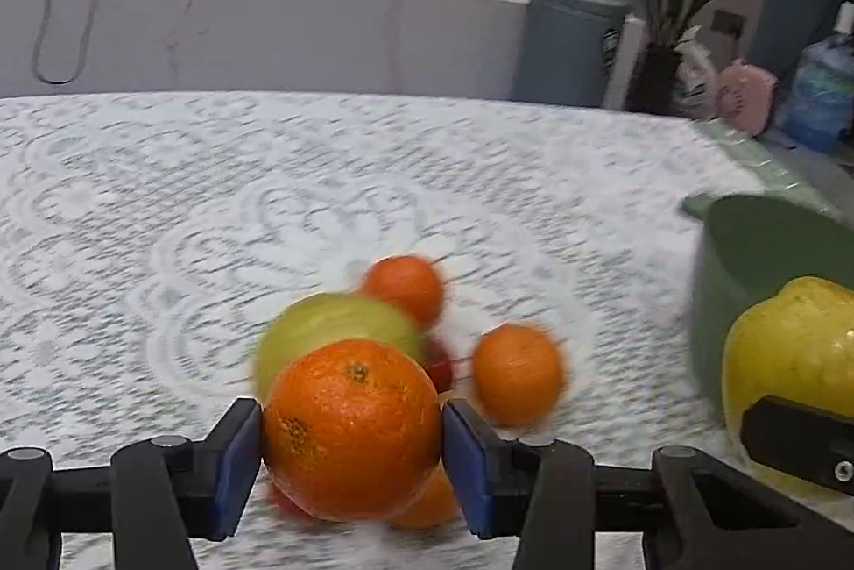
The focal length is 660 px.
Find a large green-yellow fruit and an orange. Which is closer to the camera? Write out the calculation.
Large green-yellow fruit: at (318, 320), depth ~ 25.5 cm
Orange: at (352, 434), depth ~ 13.8 cm
Comparison: 13.8 < 25.5
Closer to the camera: orange
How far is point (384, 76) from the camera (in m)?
1.69
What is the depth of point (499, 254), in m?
0.41
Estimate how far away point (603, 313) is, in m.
0.38
